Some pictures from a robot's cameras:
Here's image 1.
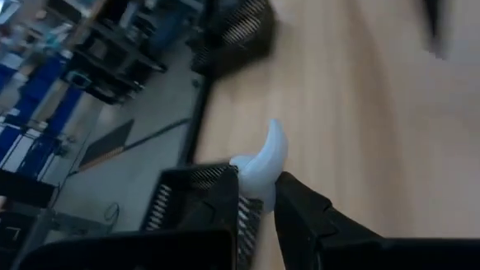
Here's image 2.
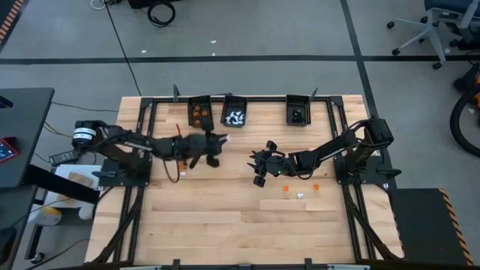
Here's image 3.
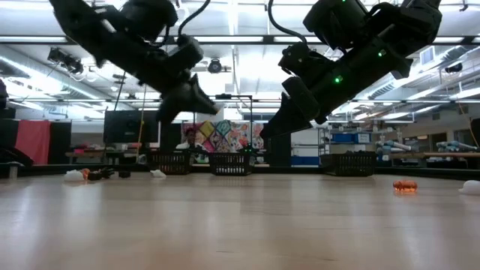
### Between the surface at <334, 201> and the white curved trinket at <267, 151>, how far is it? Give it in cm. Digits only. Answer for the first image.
15

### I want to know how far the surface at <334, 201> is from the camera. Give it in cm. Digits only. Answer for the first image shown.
23

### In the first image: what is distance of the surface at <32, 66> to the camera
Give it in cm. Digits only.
477

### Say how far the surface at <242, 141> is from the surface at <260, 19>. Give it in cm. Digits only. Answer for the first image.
17

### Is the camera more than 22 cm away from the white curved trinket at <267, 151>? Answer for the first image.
Nope.

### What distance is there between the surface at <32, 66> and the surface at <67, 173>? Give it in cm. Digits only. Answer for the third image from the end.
210

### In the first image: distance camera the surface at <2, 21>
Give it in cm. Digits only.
430

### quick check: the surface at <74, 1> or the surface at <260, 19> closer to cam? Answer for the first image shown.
surface at <260, 19>

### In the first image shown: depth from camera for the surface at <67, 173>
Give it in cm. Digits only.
432

